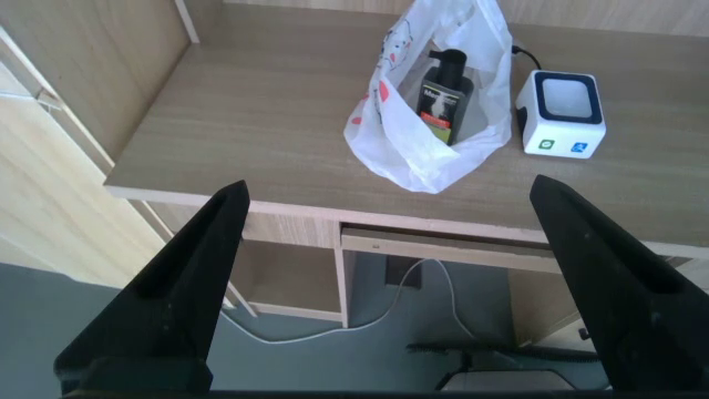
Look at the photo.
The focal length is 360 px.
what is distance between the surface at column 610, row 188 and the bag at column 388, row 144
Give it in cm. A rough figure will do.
30 centimeters
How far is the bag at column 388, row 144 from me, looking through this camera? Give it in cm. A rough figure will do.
46 centimeters
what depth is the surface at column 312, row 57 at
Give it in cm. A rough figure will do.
63 centimeters
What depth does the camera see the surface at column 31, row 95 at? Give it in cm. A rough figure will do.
41 centimeters
